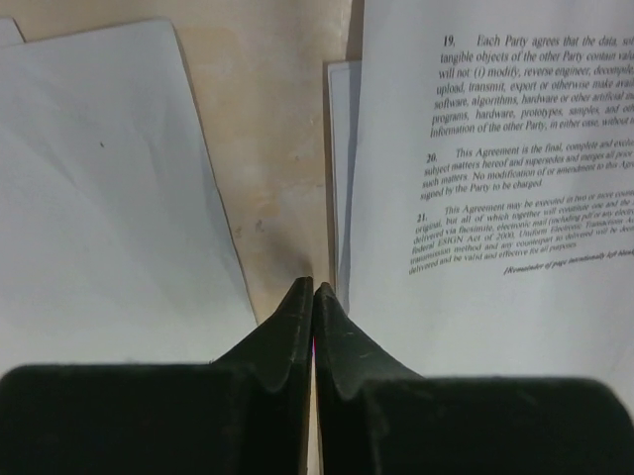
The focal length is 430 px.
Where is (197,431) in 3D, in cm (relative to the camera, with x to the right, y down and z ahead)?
(-0.9, 1.4, 3.1)

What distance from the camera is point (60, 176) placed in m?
0.114

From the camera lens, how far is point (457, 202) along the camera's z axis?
15.3cm

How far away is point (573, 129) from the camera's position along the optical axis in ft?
0.489

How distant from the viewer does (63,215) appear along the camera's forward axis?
0.391 ft

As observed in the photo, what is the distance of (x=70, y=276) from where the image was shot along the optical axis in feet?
0.424

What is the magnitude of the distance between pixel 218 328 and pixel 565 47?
0.147 metres

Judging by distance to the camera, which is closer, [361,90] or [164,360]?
[361,90]

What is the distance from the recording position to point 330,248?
0.149 metres

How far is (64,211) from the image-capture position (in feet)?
0.389

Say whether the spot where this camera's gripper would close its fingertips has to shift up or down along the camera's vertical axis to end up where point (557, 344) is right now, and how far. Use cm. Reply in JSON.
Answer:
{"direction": "down", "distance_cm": 3.5}

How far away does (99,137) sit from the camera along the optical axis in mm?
111

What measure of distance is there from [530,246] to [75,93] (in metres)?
0.167

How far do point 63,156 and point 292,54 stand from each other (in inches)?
2.61

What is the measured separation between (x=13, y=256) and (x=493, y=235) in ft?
0.532

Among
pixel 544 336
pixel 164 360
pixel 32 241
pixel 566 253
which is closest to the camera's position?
pixel 32 241

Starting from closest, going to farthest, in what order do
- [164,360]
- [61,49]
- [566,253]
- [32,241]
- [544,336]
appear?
1. [61,49]
2. [32,241]
3. [164,360]
4. [566,253]
5. [544,336]

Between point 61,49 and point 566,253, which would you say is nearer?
point 61,49

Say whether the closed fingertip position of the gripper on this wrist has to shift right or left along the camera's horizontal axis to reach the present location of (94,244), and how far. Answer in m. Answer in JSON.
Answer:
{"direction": "left", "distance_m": 0.064}

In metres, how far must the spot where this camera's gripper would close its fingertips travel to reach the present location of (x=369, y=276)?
0.025

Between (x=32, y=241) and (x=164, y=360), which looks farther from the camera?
(x=164, y=360)

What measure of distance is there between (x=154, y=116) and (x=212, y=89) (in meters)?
0.017

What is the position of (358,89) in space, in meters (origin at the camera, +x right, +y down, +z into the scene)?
(0.012, -0.042, 0.123)

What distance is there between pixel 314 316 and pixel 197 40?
0.076 meters

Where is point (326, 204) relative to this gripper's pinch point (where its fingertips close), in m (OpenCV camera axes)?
(0.005, -0.030, -0.010)

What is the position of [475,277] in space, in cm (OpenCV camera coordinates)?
(6.4, 1.6, 17.5)

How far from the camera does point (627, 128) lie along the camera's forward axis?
6.12 inches
